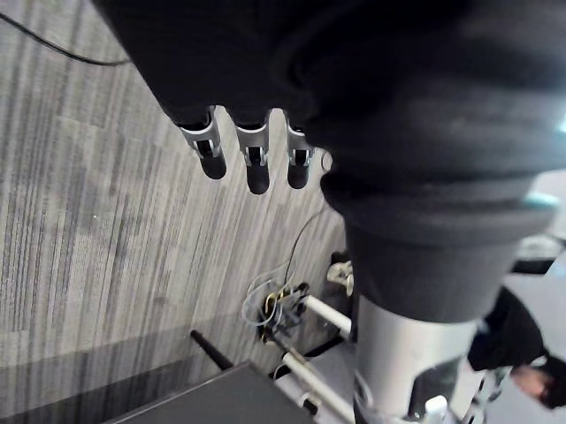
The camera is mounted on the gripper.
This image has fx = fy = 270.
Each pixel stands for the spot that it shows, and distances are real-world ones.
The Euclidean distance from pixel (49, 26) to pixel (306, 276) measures 130 centimetres.
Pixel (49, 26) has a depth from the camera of 47 centimetres.
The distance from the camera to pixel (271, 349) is 144 centimetres.
